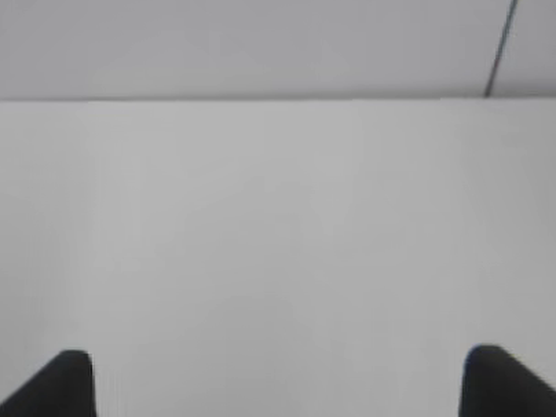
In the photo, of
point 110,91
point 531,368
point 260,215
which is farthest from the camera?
point 110,91

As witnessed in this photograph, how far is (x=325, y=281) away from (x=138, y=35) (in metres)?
0.201

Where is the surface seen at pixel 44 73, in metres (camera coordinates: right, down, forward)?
(-0.165, -0.095, 0.476)

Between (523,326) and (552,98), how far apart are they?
6.89 inches

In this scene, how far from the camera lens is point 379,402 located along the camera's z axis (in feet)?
1.166

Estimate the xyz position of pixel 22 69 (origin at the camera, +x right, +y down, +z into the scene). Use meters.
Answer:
(-0.180, -0.098, 0.475)

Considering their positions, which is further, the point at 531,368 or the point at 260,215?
the point at 260,215

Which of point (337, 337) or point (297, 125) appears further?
point (297, 125)

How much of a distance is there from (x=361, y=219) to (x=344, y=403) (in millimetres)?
113

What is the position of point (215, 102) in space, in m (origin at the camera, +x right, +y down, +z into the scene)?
(-0.044, -0.075, 0.477)

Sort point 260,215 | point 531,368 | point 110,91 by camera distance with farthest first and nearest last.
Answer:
point 110,91 → point 260,215 → point 531,368

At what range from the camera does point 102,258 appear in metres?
0.416

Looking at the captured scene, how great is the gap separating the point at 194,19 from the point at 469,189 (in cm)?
20.2

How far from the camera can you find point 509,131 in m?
0.441

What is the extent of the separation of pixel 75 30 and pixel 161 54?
57 mm

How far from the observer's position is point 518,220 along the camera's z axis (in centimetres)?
40.6

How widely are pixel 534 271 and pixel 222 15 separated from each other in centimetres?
24.1

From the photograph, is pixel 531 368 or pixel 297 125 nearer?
pixel 531 368

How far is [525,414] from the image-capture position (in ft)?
0.295

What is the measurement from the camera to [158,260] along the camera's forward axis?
412 mm

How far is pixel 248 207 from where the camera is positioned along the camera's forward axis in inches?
16.80

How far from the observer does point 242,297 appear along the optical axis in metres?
0.394

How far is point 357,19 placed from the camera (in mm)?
419
